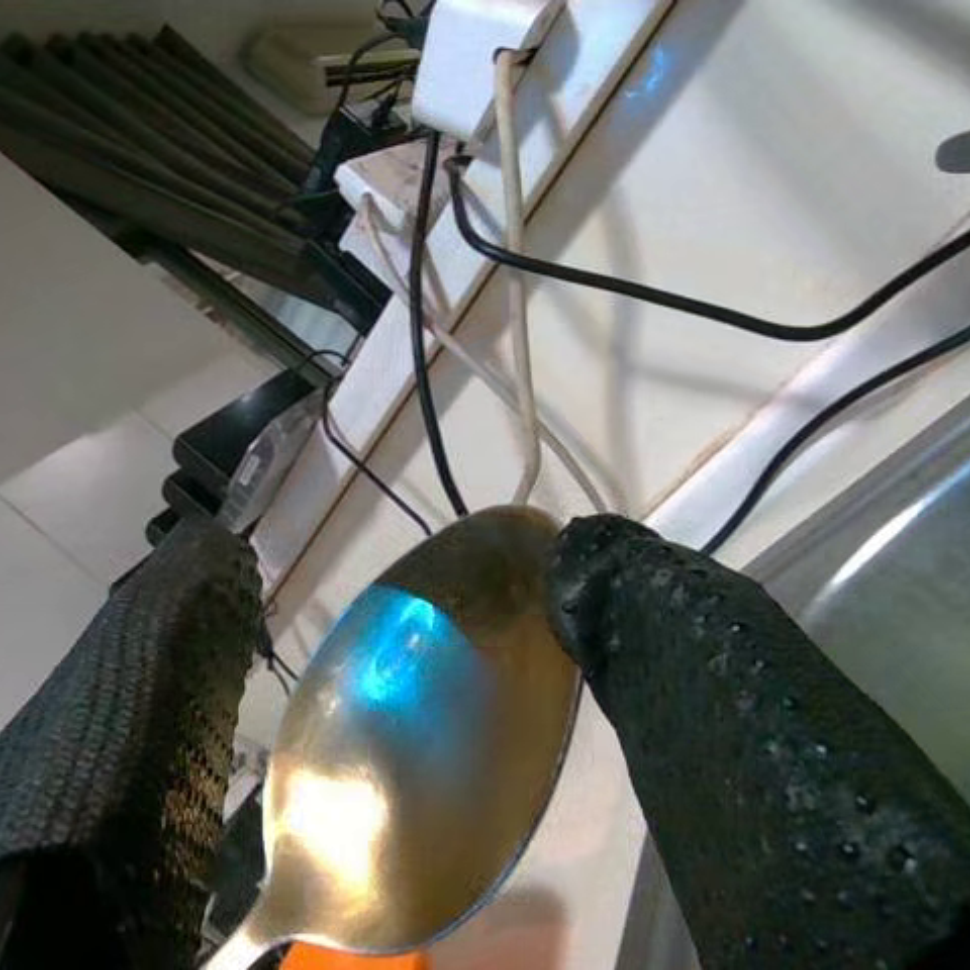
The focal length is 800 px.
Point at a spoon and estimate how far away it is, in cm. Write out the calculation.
Location: (419, 752)
Edges: (286, 714), (549, 795)
Span in the image = √((549 − 286)² + (795 − 714)²) = 275 px
Actual span ≈ 3.9 cm
Depth = focal length × actual span / span in the image = 800 × 3.9 / 275 = 11.3 cm
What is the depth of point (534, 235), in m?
0.447
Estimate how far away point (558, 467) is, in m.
0.503
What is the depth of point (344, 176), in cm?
46.6
